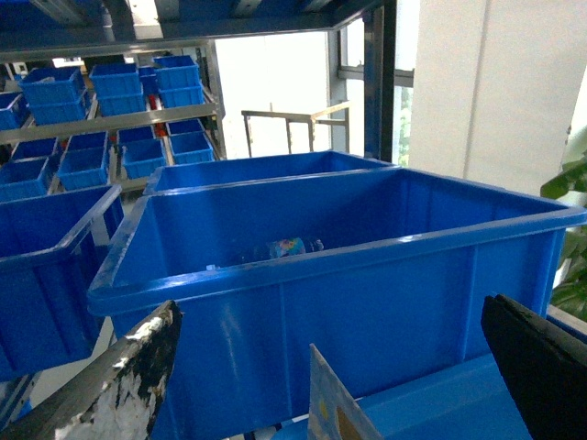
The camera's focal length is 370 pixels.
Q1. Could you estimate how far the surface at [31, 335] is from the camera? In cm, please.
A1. Estimated at 48.8 cm.

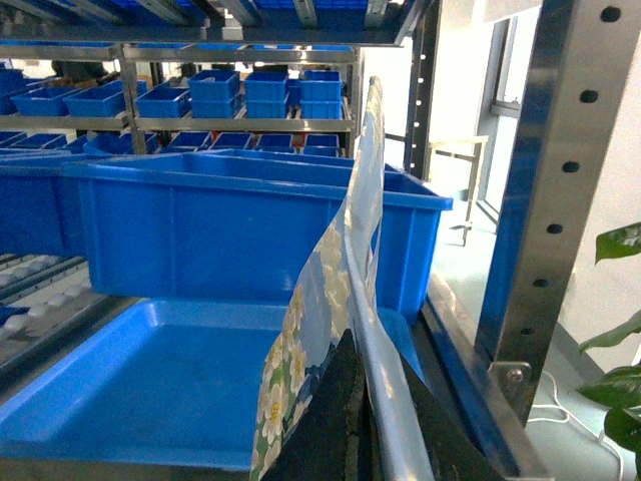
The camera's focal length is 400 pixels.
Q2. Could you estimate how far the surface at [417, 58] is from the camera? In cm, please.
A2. Estimated at 86.8 cm.

